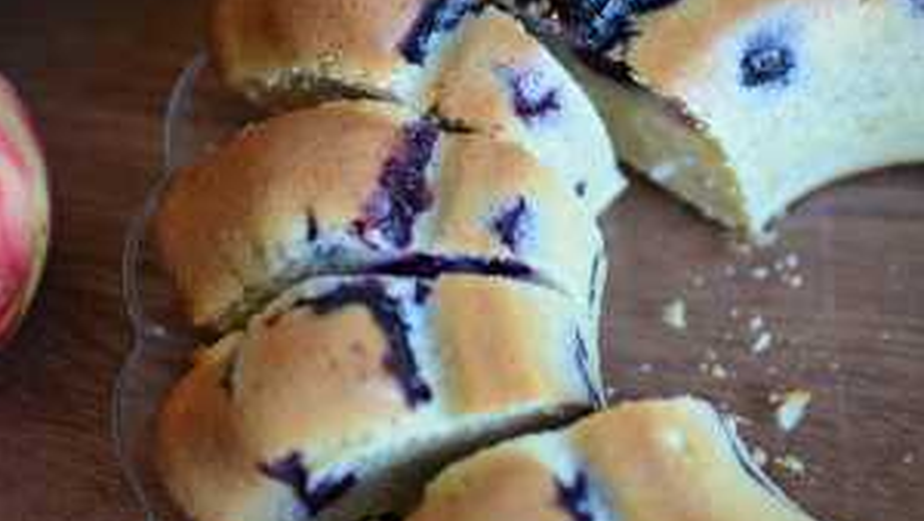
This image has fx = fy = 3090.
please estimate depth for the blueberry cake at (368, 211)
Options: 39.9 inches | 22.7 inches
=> 22.7 inches
